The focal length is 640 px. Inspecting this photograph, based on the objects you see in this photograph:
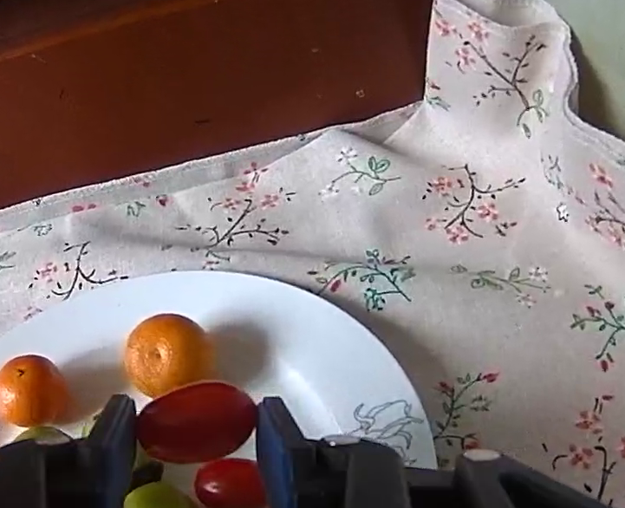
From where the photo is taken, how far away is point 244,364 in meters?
0.250

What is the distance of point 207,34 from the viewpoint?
0.995ft

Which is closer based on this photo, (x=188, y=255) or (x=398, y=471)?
(x=398, y=471)

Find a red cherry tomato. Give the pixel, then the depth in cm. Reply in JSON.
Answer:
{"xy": [196, 420], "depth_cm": 13.3}

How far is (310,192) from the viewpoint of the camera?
1.092 feet

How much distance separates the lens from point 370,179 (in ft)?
1.058

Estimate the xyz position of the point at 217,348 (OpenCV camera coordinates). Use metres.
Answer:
(-0.038, 0.038, 0.256)

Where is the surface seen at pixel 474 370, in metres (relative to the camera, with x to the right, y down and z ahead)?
(0.064, 0.044, 0.242)

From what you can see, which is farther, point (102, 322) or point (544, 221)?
point (544, 221)

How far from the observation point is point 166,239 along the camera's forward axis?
0.315 metres

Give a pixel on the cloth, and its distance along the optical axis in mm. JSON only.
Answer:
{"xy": [591, 300], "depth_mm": 253}

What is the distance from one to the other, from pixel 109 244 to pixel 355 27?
167 millimetres

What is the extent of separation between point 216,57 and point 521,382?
8.23 inches

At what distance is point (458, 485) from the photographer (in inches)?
3.47

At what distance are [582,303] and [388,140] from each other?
0.145 m

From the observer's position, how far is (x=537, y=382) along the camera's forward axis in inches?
9.17

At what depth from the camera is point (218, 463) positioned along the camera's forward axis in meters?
0.202

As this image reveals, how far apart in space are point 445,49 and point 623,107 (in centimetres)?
9.2
